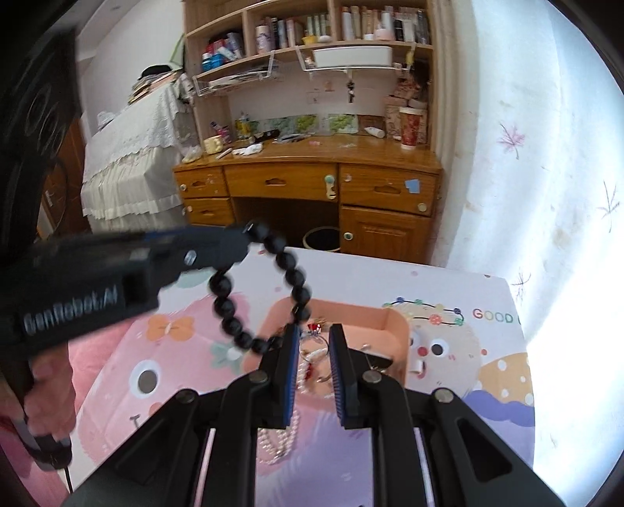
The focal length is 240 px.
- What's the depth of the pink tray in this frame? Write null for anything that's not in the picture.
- Approximately 12 in
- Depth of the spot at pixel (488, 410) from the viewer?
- Approximately 8 in
